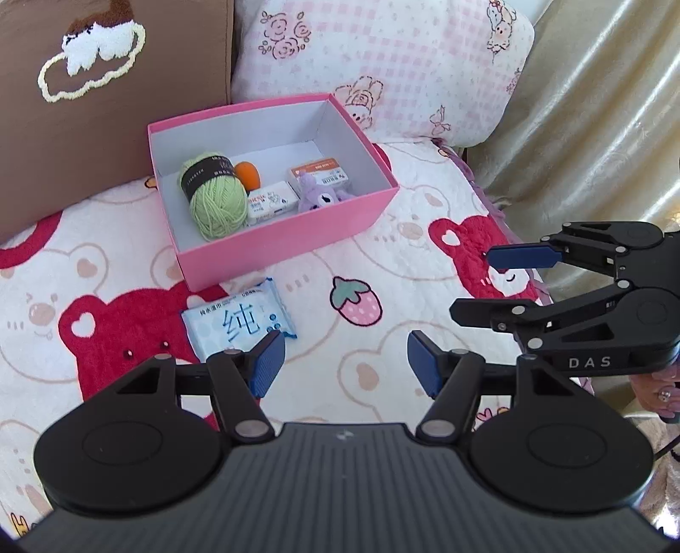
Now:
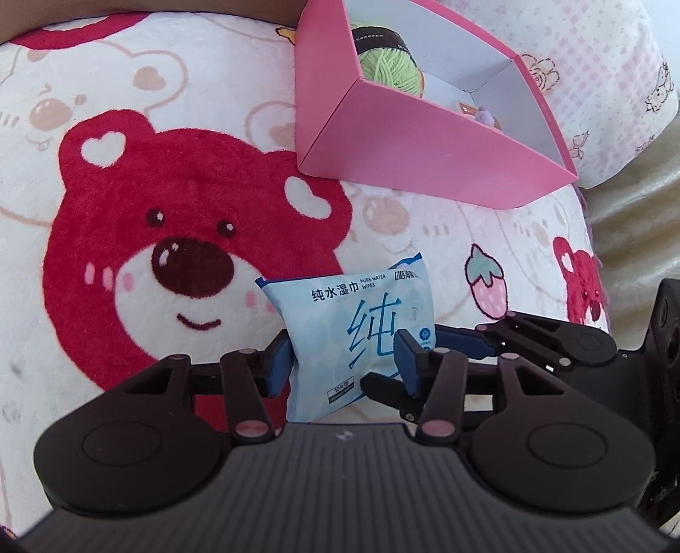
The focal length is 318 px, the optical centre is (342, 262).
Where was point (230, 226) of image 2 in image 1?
[165, 343]
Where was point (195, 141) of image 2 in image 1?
[129, 301]
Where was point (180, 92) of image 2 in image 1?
[108, 270]
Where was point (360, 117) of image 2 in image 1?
[195, 263]
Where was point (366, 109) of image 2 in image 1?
[193, 260]
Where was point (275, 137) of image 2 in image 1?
[171, 275]
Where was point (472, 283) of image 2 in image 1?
[339, 308]
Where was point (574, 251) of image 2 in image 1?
[459, 223]
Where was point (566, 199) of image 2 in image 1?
[442, 177]
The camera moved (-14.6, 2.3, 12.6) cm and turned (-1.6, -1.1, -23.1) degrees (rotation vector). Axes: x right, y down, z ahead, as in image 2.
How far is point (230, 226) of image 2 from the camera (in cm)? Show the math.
Same point in image 1: (165, 343)
Lens distortion: too large to triangulate
Estimated depth ≈ 20.7 cm
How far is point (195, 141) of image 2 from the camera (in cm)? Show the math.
Same point in image 1: (129, 301)
Lens distortion: too large to triangulate
Estimated depth ≈ 21.1 cm
